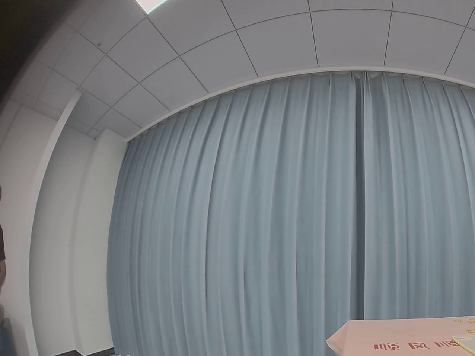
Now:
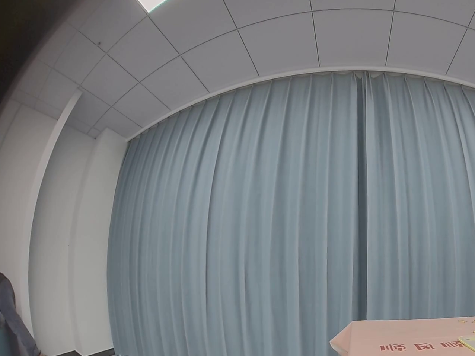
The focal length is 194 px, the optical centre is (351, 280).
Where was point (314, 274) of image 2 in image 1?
[312, 274]
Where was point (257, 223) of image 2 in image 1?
[256, 223]
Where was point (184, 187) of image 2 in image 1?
[184, 187]
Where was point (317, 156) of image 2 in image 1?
[316, 157]
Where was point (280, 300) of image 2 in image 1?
[279, 300]
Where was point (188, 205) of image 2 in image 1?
[188, 205]
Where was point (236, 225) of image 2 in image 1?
[235, 225]
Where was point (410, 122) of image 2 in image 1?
[409, 122]
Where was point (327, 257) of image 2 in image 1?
[325, 257]
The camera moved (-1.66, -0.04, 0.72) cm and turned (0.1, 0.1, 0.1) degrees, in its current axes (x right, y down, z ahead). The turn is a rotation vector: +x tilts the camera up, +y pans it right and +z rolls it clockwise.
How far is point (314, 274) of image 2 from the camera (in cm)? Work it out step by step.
In image 1: (312, 274)
Lens distortion: small
Corrected for the turn = (312, 274) rotated by (-0.1, -0.1, -0.1) degrees = (312, 274)
Disparity in x = 312 - 314 = -2 px, too small to triangulate
Depth by eye: about 129.7 cm
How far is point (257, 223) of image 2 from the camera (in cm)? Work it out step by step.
In image 1: (256, 223)
Lens distortion: too large to triangulate
Depth by eye: about 131.4 cm
